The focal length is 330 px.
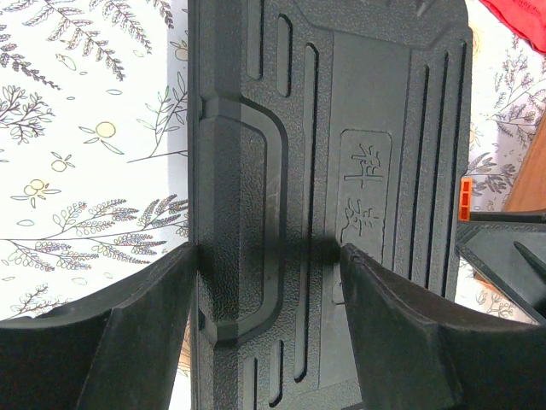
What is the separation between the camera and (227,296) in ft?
0.42

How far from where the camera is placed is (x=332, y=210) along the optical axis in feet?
0.47

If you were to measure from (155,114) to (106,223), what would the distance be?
0.06 meters

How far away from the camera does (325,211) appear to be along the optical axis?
0.14 metres

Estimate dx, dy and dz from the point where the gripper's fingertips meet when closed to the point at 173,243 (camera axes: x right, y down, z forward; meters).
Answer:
(-0.052, 0.000, 0.033)

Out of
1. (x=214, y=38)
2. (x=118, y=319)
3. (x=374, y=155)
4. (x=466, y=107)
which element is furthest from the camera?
(x=466, y=107)

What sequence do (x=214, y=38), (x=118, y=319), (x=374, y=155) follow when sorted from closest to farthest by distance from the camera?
(x=118, y=319), (x=214, y=38), (x=374, y=155)

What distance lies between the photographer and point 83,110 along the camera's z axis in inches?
6.21

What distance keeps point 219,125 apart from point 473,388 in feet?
0.34

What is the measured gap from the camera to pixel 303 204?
0.447ft

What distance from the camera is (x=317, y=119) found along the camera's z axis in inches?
5.29

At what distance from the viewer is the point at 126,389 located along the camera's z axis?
0.08 meters

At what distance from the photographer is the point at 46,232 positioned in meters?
0.16

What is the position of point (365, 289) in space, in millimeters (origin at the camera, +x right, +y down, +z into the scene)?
(30, 26, 108)

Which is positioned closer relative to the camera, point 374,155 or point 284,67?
point 284,67

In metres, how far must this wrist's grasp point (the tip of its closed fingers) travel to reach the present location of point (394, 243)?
0.06

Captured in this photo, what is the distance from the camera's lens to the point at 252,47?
11.9 cm

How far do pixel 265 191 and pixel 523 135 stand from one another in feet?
0.94

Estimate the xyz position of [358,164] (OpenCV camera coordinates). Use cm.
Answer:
(3.7, -2.0, 14.6)

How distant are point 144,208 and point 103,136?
41 mm

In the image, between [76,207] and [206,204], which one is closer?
[206,204]

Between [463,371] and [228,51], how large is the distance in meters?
0.12

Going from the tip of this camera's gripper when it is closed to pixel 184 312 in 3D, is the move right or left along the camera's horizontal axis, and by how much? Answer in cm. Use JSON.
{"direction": "left", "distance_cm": 3.1}

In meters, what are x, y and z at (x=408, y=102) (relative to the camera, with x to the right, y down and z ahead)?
(0.062, -0.050, 0.153)

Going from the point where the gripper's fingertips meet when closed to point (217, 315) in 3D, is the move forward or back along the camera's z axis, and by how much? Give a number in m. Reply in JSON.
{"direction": "back", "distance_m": 0.022}

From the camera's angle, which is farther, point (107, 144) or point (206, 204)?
point (107, 144)

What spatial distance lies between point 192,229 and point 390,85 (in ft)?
0.36
